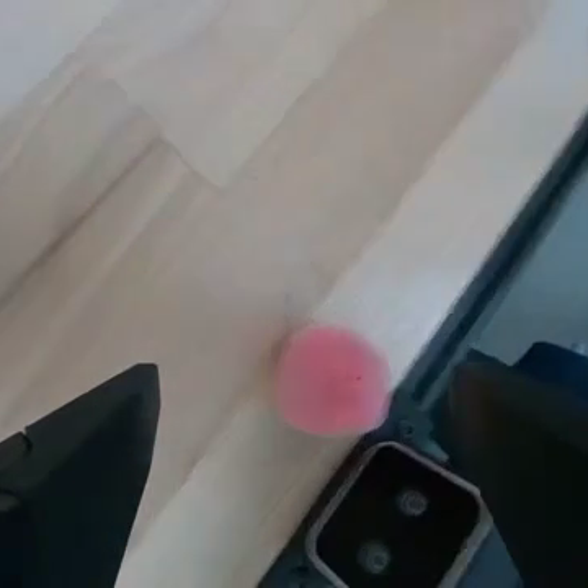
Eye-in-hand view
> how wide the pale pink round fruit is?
3.1 cm
